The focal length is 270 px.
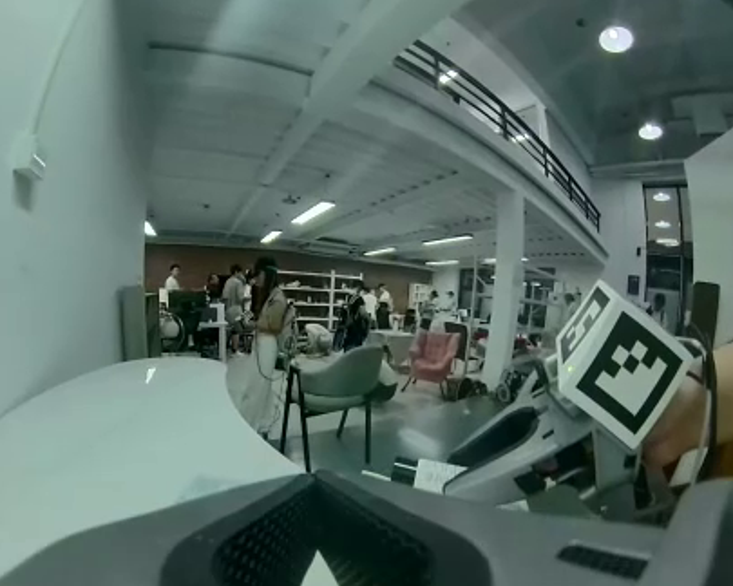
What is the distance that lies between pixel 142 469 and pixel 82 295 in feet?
2.925

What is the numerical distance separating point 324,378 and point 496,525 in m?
1.276

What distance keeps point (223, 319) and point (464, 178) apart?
402.6 centimetres

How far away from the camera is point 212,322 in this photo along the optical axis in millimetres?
3855

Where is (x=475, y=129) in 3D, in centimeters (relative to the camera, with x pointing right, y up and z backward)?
(107.3, 157.9, -249.5)

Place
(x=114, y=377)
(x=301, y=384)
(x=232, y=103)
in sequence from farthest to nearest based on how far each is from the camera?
(x=232, y=103), (x=301, y=384), (x=114, y=377)

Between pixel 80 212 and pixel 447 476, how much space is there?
1.267 meters

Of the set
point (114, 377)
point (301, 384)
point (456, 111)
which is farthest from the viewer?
point (456, 111)

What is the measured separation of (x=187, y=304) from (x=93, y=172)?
9.821 feet

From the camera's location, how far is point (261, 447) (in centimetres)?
39.0

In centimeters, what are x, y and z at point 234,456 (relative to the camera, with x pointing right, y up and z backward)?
(-20.3, -25.8, -34.8)

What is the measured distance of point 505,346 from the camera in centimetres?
306.8

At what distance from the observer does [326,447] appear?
1.626 meters

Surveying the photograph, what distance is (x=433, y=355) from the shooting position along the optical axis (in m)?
3.869

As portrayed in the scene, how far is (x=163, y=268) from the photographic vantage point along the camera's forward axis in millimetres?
4025

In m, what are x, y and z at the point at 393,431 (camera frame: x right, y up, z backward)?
(0.247, -1.089, -2.017)

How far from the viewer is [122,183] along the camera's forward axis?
1.136m

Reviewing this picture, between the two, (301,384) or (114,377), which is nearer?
(114,377)

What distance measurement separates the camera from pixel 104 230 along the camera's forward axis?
2.987 feet

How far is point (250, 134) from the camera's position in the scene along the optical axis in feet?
7.915

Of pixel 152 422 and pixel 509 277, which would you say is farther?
pixel 509 277

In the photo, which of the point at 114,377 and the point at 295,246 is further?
the point at 295,246

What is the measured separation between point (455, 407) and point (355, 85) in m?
2.899
